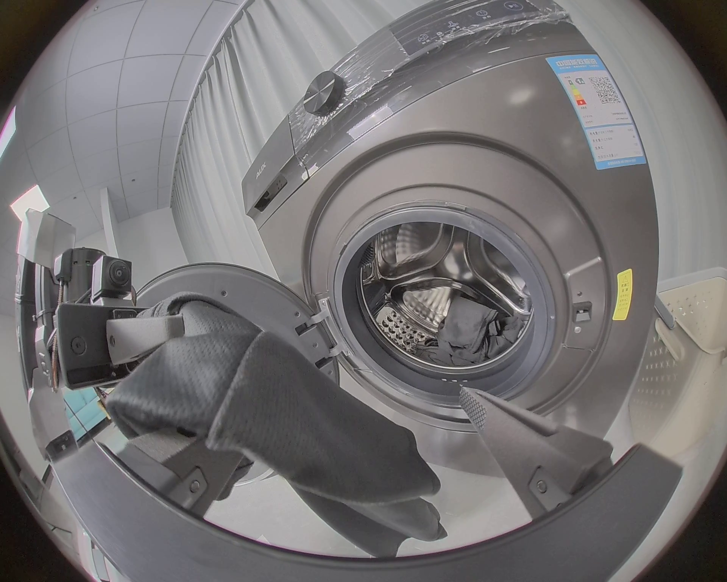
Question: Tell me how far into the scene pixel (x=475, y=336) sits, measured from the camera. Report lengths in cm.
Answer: roughly 37 centimeters

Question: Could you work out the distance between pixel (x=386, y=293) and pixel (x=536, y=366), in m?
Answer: roughly 0.49 meters

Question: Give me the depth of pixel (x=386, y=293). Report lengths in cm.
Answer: roughly 65 centimeters

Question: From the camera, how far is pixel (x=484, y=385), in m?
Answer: roughly 0.26 meters

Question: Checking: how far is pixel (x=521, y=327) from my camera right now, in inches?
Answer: roughly 15 inches

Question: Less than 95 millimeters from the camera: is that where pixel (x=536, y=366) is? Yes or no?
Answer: no

